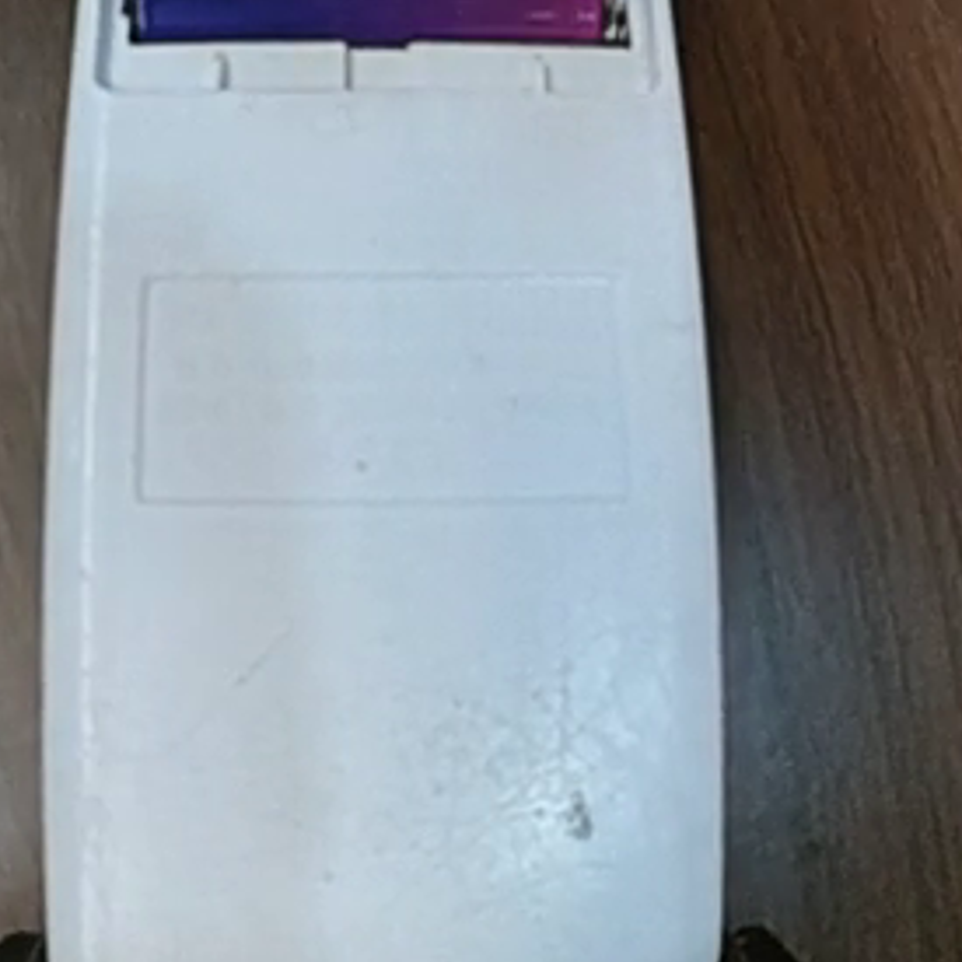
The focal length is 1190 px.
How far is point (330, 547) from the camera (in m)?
0.087
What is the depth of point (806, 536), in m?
0.109
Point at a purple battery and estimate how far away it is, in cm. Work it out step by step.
Position in the image: (253, 5)
Edge pixels: (131, 6), (603, 6)
Span in pixels = 603 - 131 = 472 px
Actual span ≈ 4.1 cm
Distance = focal length · actual span / span in pixels = 1190 · 4.1 / 472 = 10.3 cm
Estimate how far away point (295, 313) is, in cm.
9.1
